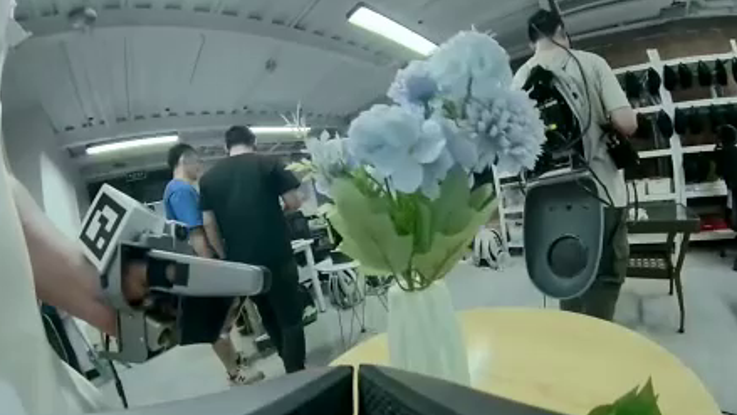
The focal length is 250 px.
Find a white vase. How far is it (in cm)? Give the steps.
Location: (425, 343)
Edges: (388, 339), (460, 331)
Size in the image = √((460 - 388)² + (339 - 331)²) = 72 px
Real size ≈ 6.0 cm
Depth = focal length · real size / size in the image = 250 · 6.0 / 72 = 20.8 cm
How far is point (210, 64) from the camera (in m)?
2.194
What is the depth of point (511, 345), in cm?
38.3
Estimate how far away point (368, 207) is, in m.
0.169
